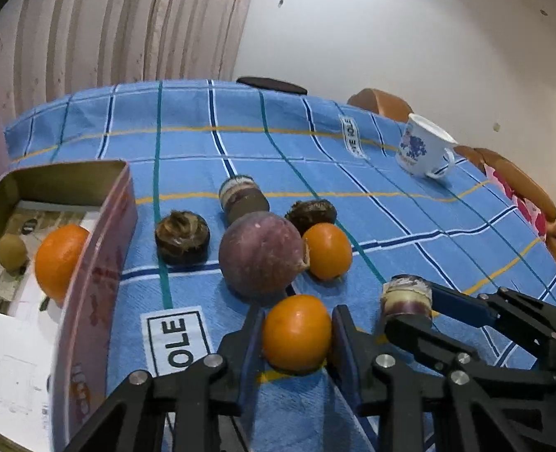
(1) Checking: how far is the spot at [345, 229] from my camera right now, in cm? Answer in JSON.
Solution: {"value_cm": 22.7}
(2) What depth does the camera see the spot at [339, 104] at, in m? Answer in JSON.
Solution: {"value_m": 0.432}
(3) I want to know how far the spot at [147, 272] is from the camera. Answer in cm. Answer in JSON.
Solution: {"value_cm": 14.8}
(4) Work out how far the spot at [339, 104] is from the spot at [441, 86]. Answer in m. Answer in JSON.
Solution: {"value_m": 2.512}
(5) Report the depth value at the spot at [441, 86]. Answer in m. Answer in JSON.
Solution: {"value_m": 1.948}
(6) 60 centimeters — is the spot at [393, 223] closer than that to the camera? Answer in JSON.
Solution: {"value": true}
